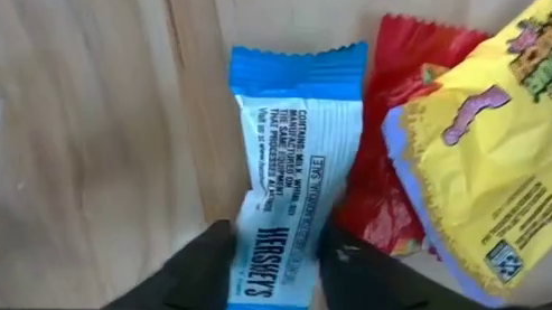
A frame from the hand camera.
**Question:** If the robot picked up the red packet @ [423, 48] and carried it over to the yellow packet @ [493, 147], would it move up or down in the image?
**Answer:** Down

**Question:** Should the gripper translate right or left in the image frame to increase separation from the yellow packet @ [493, 147]?
**Answer:** Left

**Question:** Is the claw currently positioned right of the red packet @ [423, 48]? True or false?
**Answer:** False

